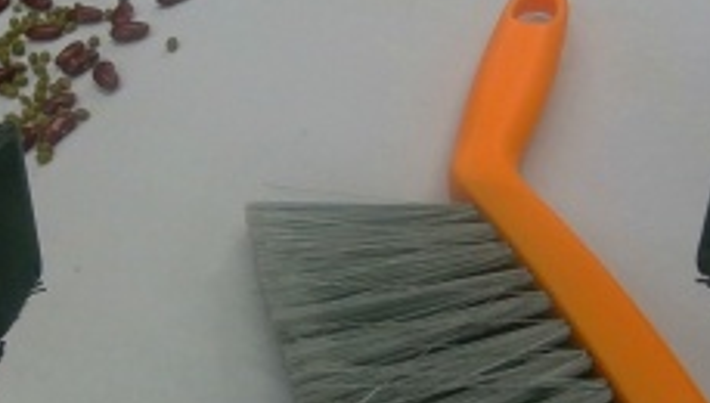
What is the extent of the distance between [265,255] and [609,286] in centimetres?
8.6

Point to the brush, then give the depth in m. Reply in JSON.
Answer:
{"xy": [528, 320], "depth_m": 0.162}

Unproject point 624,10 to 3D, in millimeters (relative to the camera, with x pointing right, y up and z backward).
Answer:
(104, 74, -260)

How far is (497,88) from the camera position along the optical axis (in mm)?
212

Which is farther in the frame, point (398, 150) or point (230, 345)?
point (398, 150)

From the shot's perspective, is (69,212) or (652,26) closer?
(69,212)

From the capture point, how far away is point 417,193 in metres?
0.204

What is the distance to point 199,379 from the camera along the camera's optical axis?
16.7 cm

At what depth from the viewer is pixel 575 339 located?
0.516 feet

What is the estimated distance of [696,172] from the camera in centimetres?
20.3

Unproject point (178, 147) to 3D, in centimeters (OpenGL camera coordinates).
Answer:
(-6.0, 1.8, -22.3)

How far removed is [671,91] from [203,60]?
0.167 metres

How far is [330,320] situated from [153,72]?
0.136m

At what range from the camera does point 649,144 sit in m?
0.212

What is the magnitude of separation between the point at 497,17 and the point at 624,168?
0.088 meters

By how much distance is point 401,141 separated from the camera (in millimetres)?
219

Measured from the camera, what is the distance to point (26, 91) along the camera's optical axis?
0.248 metres
